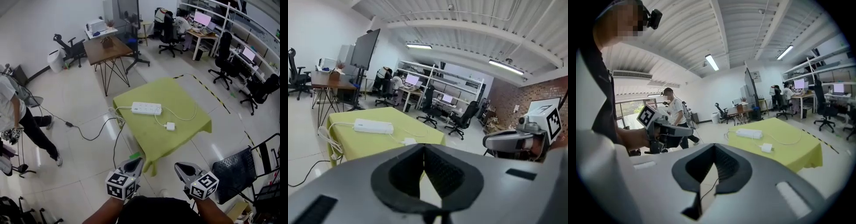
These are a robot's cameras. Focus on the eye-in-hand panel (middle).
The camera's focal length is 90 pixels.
Question: I'm wondering how far the point at x=421, y=113 is from the strip seen at x=373, y=125.
1) 930 centimetres
2) 166 centimetres
3) 295 centimetres
4) 524 centimetres
Answer: 3) 295 centimetres

Question: Give the depth of the strip seen at x=373, y=125 relative to the camera.
1) 90 centimetres
2) 46 centimetres
Answer: 2) 46 centimetres

Question: How far back from the lens is the point at x=448, y=30?
1) 214 centimetres
2) 403 centimetres
Answer: 1) 214 centimetres

Question: Estimate the true distance between the point at x=462, y=42 and the point at x=500, y=98.
1) 92 centimetres
2) 409 centimetres
3) 151 centimetres
4) 249 centimetres
Answer: 2) 409 centimetres

Question: depth of the point at x=409, y=106
1) 303 centimetres
2) 152 centimetres
3) 605 centimetres
4) 76 centimetres
Answer: 1) 303 centimetres

Question: What's the distance to the point at x=412, y=109 from the camera position?
1) 161 centimetres
2) 754 centimetres
3) 75 centimetres
4) 349 centimetres
Answer: 4) 349 centimetres

Question: Distance, the point at x=412, y=109 to the point at x=448, y=30?
1) 296 centimetres
2) 181 centimetres
Answer: 1) 296 centimetres

Question: Which one's further back, the point at x=406, y=128 or the point at x=462, y=42?
1) the point at x=462, y=42
2) the point at x=406, y=128
Answer: 1) the point at x=462, y=42

